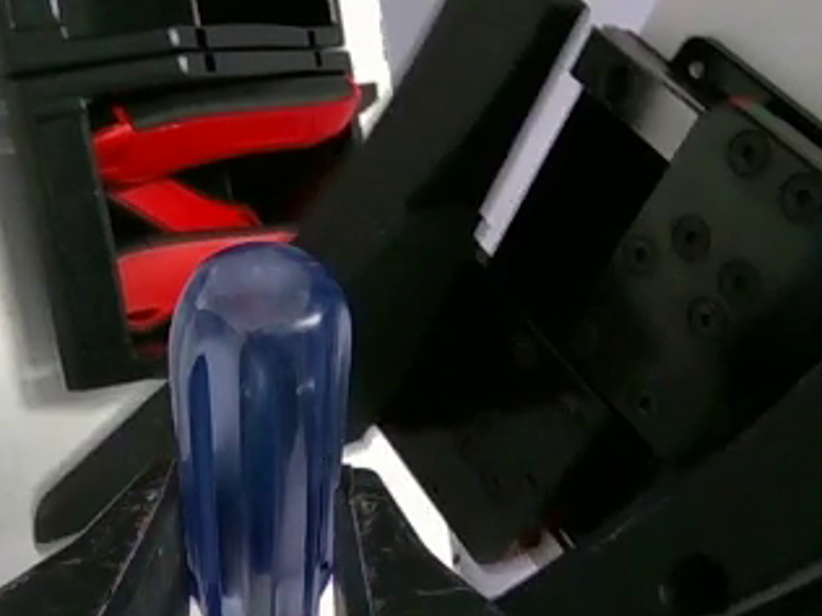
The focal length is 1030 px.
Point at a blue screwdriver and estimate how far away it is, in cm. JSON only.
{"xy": [258, 333], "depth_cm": 10.5}
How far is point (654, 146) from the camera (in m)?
0.162
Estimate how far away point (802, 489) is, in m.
0.123
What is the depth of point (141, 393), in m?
0.470
